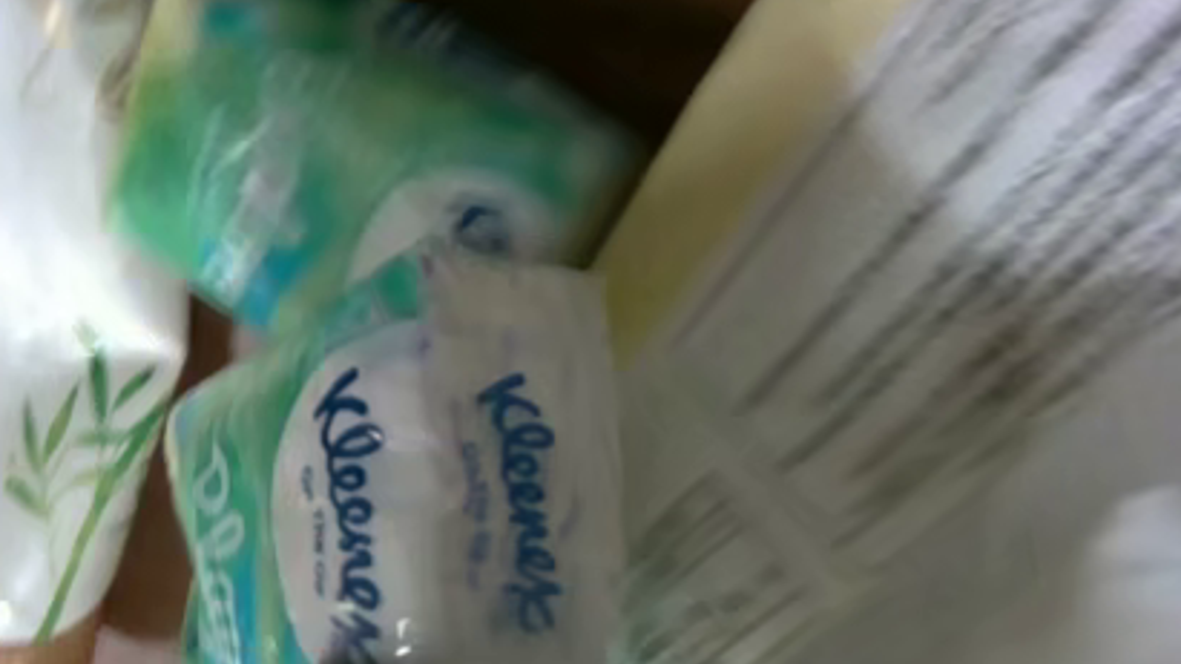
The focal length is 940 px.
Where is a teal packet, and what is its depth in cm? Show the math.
Location: (337, 136)
Edge pixels: (258, 327), (424, 11)
Apparent span = sqrt((424 - 258)**2 + (327 - 11)**2) = 357 px
Real span ~ 5.2 cm
Distance from the camera = focal length * real span / apparent span = 940 * 5.2 / 357 = 13.7 cm
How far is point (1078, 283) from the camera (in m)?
0.084
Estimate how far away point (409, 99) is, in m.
0.124
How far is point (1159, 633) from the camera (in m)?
0.073
